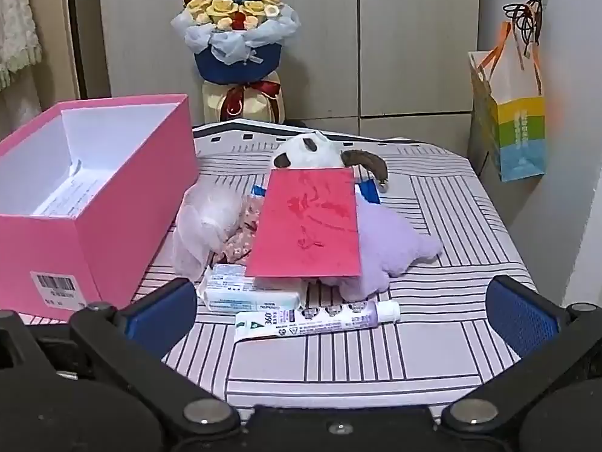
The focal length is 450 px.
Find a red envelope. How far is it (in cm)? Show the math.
Position in the image: (307, 235)
Edge pixels: (258, 222), (356, 222)
Apparent size = 356 - 258 = 98 px
Actual size: about 8.8 cm
Depth = focal length * actual size / apparent size = 450 * 8.8 / 98 = 40.4 cm
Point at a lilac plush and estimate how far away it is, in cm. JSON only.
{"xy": [391, 244], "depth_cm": 40.2}
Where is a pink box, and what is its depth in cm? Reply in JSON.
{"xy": [92, 241], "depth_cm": 30.9}
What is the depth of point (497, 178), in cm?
120.3
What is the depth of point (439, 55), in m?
1.231
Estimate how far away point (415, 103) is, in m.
1.287
